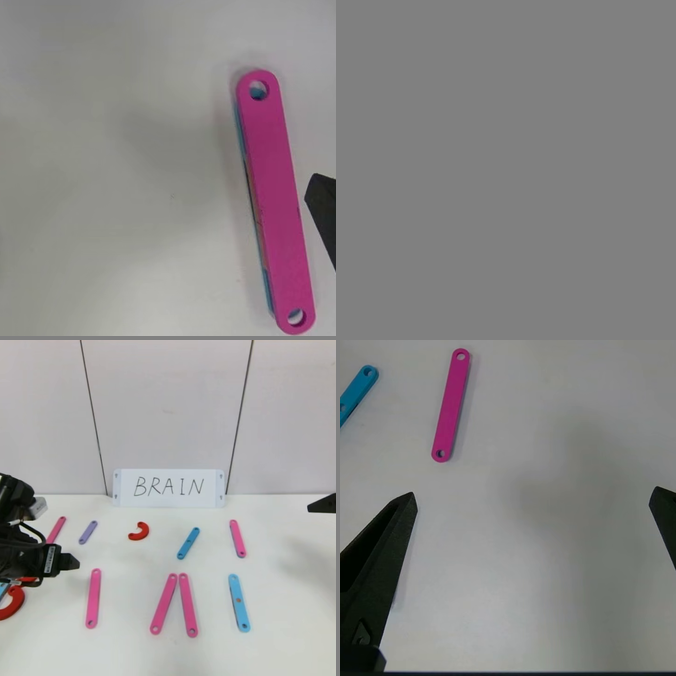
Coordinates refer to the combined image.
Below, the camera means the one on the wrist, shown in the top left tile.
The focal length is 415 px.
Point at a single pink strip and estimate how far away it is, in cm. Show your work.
Pixel: (276, 203)
Edge pixels: (252, 70), (296, 334)
Span in pixels = √((296 − 252)² + (334 − 70)²) = 268 px
Real span ≈ 13.1 cm
Distance from the camera = focal length × real span / span in pixels = 415 × 13.1 / 268 = 20.3 cm
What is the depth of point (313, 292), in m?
0.215
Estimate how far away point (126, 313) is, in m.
0.210
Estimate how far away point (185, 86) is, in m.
0.197
